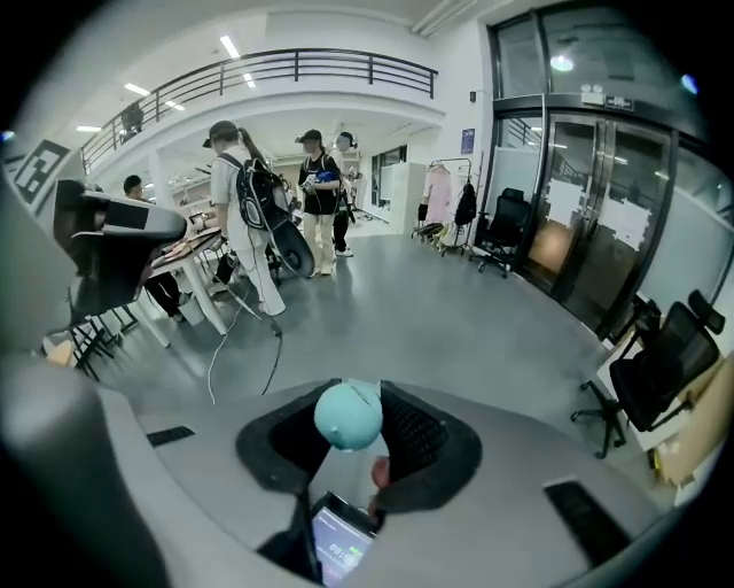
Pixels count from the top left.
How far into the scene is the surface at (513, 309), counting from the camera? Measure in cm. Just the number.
153
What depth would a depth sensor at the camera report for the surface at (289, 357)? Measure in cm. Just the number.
112
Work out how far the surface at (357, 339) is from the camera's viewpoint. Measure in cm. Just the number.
128
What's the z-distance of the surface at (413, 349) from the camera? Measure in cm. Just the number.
120
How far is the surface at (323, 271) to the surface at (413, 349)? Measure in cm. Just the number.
139
